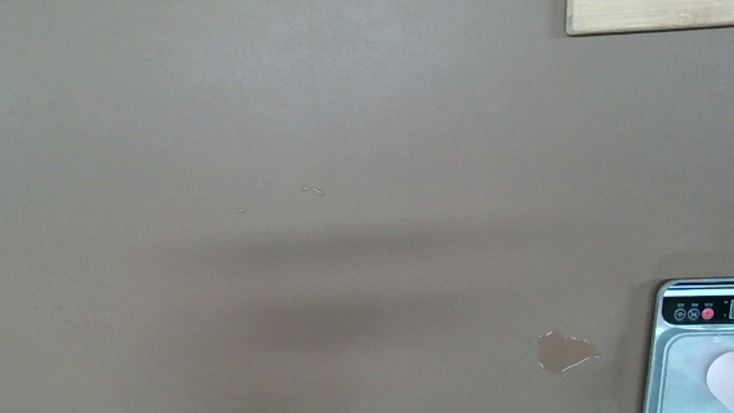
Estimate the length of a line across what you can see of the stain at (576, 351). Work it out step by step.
Real span: about 6.9 cm
Edge pixels: (538, 351), (599, 351)
Span in pixels = 599 - 538 = 61 px
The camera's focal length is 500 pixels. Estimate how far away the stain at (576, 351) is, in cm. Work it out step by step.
Distance from the camera = focal length * real span / span in pixels = 500 * 6.9 / 61 = 56.6 cm
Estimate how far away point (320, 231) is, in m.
0.54
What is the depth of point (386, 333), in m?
0.57
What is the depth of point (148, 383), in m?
0.59
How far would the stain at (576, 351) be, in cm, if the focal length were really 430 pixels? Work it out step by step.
Distance from the camera = focal length * real span / span in pixels = 430 * 6.9 / 61 = 48.6 cm
